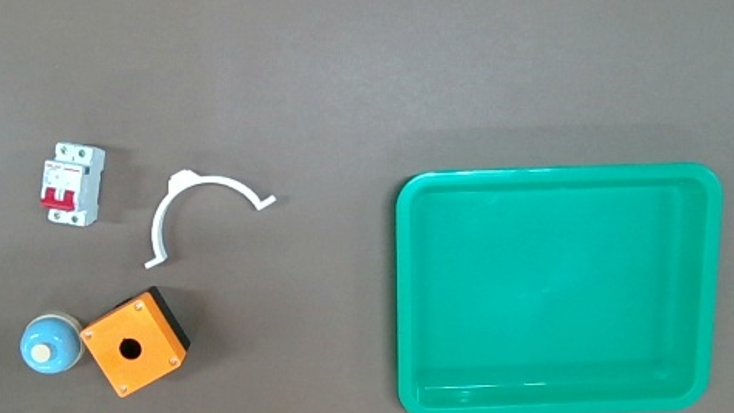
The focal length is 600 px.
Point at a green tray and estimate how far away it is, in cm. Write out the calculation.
Location: (558, 288)
Endpoints: (397, 296), (714, 286)
Size in pixels = sqrt((714 - 397)^2 + (296 - 286)^2) = 317 px
True size ≈ 33.4 cm
Depth = focal length * true size / size in pixels = 600 * 33.4 / 317 = 63.2 cm
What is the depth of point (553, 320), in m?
0.648
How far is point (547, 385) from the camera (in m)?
0.653
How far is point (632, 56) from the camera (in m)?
0.606
